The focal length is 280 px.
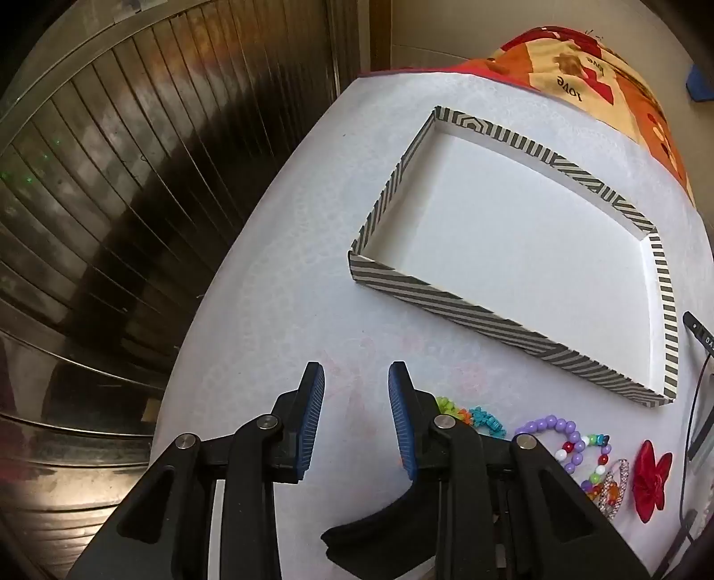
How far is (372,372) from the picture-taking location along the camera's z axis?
0.548 feet

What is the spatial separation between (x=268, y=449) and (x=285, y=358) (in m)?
0.107

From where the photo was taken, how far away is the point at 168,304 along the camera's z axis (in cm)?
27.0

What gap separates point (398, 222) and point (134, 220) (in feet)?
0.810

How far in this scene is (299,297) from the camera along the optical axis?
0.618ft

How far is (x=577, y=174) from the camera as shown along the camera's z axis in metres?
0.208

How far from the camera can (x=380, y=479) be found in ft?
0.459

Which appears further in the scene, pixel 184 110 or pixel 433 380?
pixel 184 110

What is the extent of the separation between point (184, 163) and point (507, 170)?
34.7cm

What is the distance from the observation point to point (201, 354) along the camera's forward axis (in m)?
0.173

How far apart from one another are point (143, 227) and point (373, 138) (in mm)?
256

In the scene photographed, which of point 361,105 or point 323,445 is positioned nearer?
point 323,445

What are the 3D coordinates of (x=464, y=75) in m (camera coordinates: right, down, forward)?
(0.144, -0.301, 0.257)

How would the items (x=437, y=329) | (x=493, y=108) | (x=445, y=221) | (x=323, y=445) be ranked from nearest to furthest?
(x=323, y=445), (x=437, y=329), (x=445, y=221), (x=493, y=108)

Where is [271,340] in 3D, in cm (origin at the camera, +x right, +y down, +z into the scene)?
(-5.8, 2.8, 17.7)

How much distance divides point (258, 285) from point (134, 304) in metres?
0.164

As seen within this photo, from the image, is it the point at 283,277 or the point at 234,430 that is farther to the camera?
the point at 283,277

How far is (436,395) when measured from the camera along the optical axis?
0.524 feet

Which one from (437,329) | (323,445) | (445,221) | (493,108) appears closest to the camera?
(323,445)

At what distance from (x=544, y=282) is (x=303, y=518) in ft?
0.817

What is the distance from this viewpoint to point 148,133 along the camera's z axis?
16.4 centimetres

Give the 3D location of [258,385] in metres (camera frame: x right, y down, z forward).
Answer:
(-0.064, 0.056, 0.165)

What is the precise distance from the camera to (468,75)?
10.05 inches
